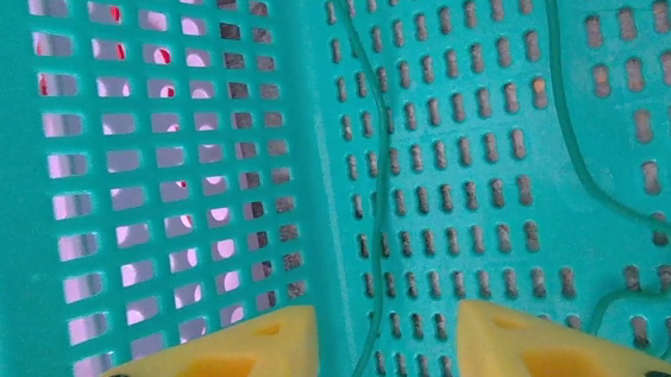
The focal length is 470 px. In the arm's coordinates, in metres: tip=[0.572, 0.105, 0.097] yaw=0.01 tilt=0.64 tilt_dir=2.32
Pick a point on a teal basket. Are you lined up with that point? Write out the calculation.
Teal basket: pixel (188, 151)
Spot straight below the gripper: (481, 255)
Gap right in the picture ~ -0.078 m
Gap up in the picture ~ 0.037 m
Picture right, in the arm's axes = (cos(yaw), sin(yaw)) = (cos(0.01), sin(0.01)) = (1.000, 0.010)
Picture up, in the arm's axes = (-sin(yaw), cos(yaw)) = (-0.010, 1.000)
Move = gap right * picture right + gap up * picture up = -0.078 * (1.000, 0.010) + 0.037 * (-0.010, 1.000) = (-0.078, 0.036) m
New position = tip + move = (0.572, 0.105) + (-0.078, 0.036) = (0.494, 0.141) m
Distance to move = sqrt((-0.078)**2 + 0.036**2) = 0.086 m
Lined up (within 0.02 m)? 0.086 >= 0.02, so no
